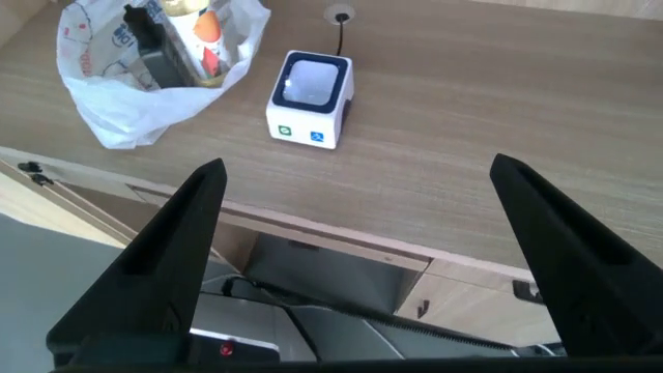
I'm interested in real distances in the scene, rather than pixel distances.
Can you estimate how far pixel column 659, row 55 is from pixel column 625, row 133? A rough figure will do. Reply in plain English.
Answer:
Approximately 18 centimetres.
Work out how far pixel column 307, row 76 is from pixel column 561, row 106. A rough figure will do. Reply in plain English.
Answer:
Straight line: 36 centimetres.
Depth of pixel column 411, row 291 minus depth of pixel column 252, row 163? A rough figure will do. Reply in plain English.
Answer:
The gap is 20 centimetres.
Are the camera and pixel column 625, row 133 more than 80 centimetres apart? (Y/N)
Answer:
N.
From this vantage point, how far off is pixel column 561, row 106? A rough figure will do. Reply in plain English.
Answer:
Roughly 48 centimetres.
Need the farther of pixel column 659, row 55 and pixel column 307, row 76 from the camera. Reply in plain English.
Answer:
pixel column 659, row 55
Measure how far pixel column 411, row 291 and pixel column 160, row 84 are from each other. A rough figure will do. Reply in plain English.
Answer:
roughly 56 centimetres
